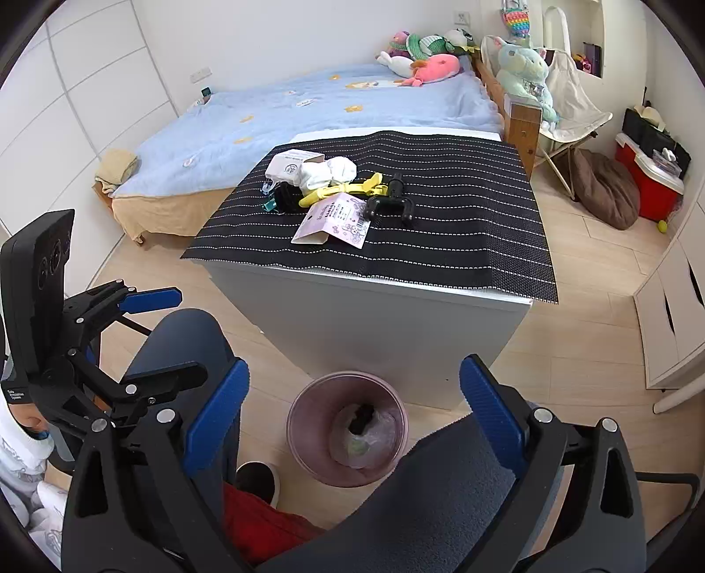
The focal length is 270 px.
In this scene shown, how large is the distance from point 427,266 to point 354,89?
1071 millimetres

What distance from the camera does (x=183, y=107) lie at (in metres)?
1.649

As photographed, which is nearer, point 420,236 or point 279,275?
point 420,236

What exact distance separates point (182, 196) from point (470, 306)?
37.54 inches

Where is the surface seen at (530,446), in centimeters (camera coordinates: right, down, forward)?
(5.2, 4.6, 5.6)

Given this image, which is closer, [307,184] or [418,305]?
[418,305]

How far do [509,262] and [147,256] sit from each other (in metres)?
1.695

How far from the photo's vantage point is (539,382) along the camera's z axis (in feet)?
1.792

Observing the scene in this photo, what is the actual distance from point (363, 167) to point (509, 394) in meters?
0.322

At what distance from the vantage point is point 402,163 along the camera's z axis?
0.336m

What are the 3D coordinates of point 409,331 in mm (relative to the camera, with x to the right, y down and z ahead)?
(62, 49, 289)

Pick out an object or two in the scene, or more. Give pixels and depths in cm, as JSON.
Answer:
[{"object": "pink paper tag", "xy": [336, 219], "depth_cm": 25.5}, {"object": "white card box", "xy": [291, 164], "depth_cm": 30.7}, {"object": "black striped mat", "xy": [441, 247], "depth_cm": 23.5}, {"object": "yellow clip", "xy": [348, 188], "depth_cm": 28.4}, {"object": "blue cover", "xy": [309, 110], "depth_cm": 82.1}, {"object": "pink bin", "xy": [347, 434], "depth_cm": 55.1}]

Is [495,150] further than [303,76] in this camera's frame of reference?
No

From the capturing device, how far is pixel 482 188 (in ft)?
0.890

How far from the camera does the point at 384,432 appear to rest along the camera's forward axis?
0.542 meters

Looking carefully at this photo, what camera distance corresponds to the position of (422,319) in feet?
0.844

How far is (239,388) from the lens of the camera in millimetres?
94

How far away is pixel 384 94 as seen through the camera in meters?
0.814
